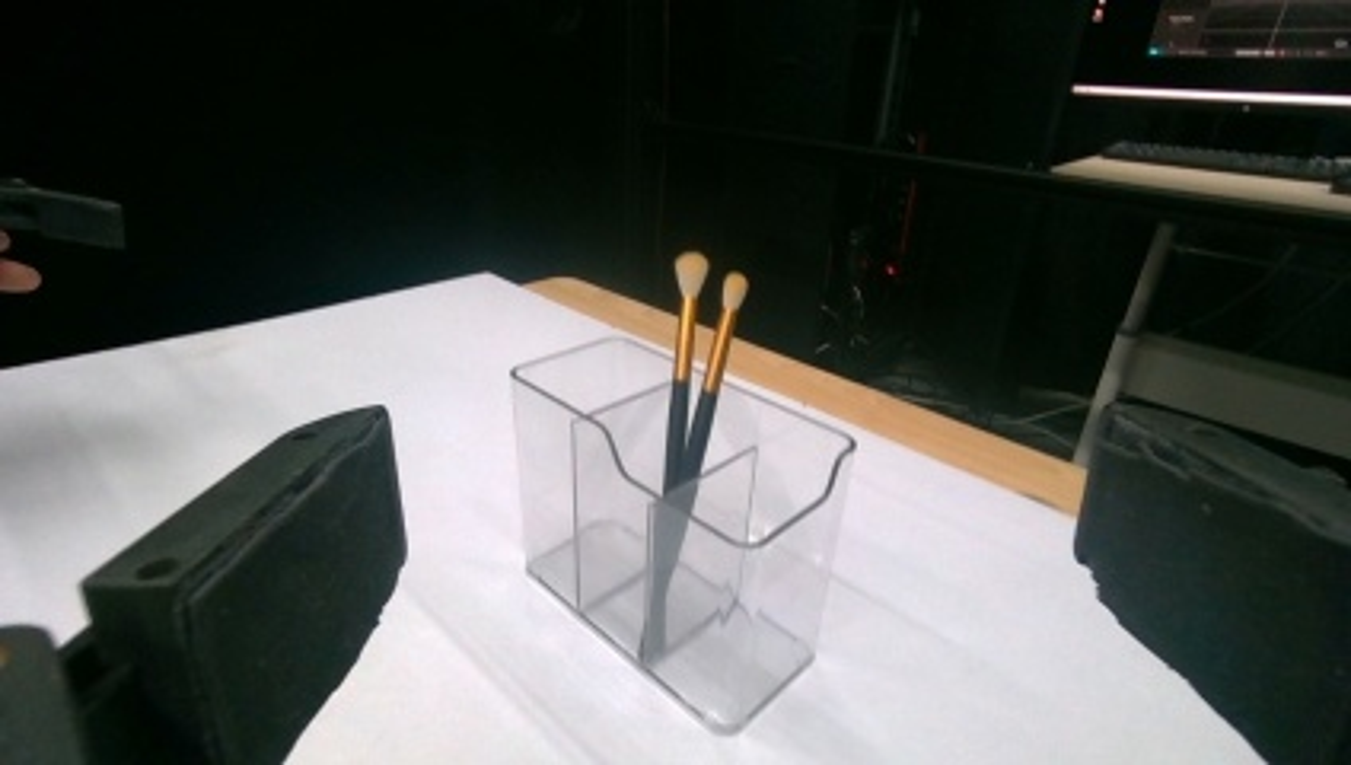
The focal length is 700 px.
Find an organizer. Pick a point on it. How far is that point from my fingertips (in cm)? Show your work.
Where the fingertips would meet: pixel (729, 422), depth ≈ 11.2 cm
Organizer: pixel (756, 508), depth ≈ 28.4 cm
Forward = object depth − fingertip depth = 28.4 − 11.2 = 17.2 cm
Right of the fingertips ≈ 2.5 cm
Down from the fingertips ≈ 4.5 cm
Total distance = √(forward² + right² + down²) = √(17.2² + 2.5² + 4.5²) = 18.0 cm
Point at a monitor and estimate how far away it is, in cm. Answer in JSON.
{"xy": [1253, 55], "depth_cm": 122.8}
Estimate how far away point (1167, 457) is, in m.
0.07
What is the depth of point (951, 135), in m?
1.93
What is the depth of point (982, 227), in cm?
174.5
